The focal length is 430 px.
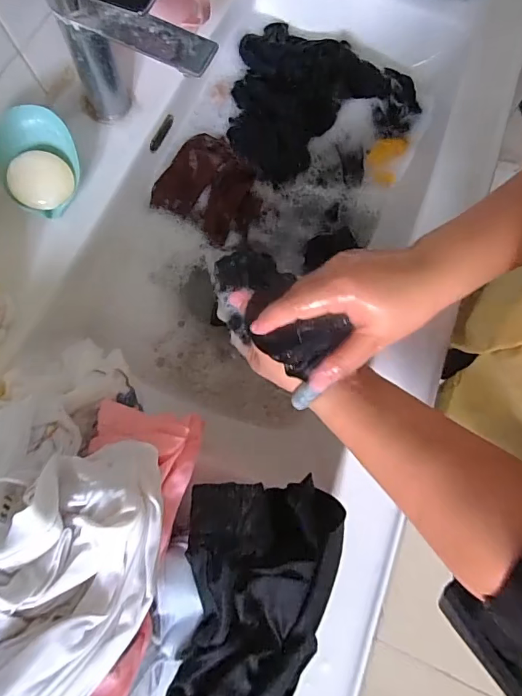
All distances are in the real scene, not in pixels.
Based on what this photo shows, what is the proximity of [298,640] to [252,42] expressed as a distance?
661mm

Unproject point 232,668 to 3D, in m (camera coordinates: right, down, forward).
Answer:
(-0.019, 0.205, 0.356)

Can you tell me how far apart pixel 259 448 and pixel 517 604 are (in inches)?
9.75

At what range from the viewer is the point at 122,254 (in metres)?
0.49

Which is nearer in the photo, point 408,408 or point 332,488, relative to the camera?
point 408,408

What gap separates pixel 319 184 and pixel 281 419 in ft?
0.94

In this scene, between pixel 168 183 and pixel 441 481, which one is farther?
pixel 168 183

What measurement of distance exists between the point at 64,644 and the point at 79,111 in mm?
476

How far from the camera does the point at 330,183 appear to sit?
0.52 metres

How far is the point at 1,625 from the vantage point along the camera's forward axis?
0.26 metres

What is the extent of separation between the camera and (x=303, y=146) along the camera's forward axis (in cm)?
50.2

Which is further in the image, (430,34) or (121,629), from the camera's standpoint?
(430,34)

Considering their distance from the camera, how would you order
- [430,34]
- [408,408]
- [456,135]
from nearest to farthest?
1. [408,408]
2. [456,135]
3. [430,34]

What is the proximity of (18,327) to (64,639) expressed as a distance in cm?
27.7

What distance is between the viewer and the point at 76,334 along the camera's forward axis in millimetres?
458

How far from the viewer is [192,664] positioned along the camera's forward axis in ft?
1.18

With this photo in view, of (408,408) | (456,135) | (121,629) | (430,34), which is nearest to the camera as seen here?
(121,629)

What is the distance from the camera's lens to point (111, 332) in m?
0.48

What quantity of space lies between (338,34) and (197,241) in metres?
0.37

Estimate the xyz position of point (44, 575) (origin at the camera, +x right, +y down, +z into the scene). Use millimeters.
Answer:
(-118, 114, 270)

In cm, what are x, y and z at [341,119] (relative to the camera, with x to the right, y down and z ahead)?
(10.3, -29.7, 49.0)

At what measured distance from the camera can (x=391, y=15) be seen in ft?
1.63

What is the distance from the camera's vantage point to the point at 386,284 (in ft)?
0.98
